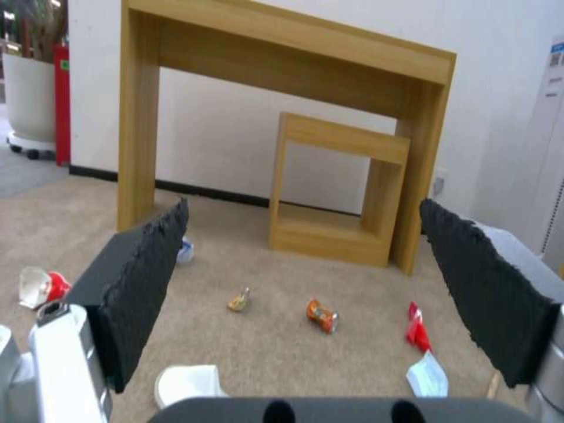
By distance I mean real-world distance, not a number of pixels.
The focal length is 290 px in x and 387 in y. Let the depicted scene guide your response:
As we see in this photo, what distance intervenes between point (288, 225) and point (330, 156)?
0.667 m

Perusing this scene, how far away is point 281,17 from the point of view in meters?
1.124

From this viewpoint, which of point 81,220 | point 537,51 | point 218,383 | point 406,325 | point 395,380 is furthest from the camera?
point 537,51

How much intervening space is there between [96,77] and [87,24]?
215mm

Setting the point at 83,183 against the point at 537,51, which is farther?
the point at 537,51

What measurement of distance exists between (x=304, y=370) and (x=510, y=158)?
6.913 ft

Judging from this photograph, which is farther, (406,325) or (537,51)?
(537,51)

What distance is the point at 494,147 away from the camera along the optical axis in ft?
6.496

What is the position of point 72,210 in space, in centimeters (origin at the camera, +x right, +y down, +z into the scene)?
(-96.8, 0.0, 129.2)

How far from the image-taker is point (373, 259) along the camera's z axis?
1.370 metres

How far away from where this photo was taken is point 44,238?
1.034 metres

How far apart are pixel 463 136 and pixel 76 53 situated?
2.488 metres

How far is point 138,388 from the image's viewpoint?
600 mm

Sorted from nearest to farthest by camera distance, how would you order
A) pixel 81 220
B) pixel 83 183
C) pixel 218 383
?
pixel 218 383
pixel 81 220
pixel 83 183

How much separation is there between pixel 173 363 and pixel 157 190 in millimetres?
1262

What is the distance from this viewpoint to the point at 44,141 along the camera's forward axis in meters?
1.849

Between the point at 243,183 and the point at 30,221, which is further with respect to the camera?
the point at 243,183

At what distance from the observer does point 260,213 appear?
1.740 metres

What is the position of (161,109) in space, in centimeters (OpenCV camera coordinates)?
(-74.4, -46.7, 173.3)

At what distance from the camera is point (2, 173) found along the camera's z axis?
1522mm

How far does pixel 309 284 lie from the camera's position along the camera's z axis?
3.661 feet

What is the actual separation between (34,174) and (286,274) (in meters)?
1.553

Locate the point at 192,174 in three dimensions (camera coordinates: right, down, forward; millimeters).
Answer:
(-578, -176, 1806)
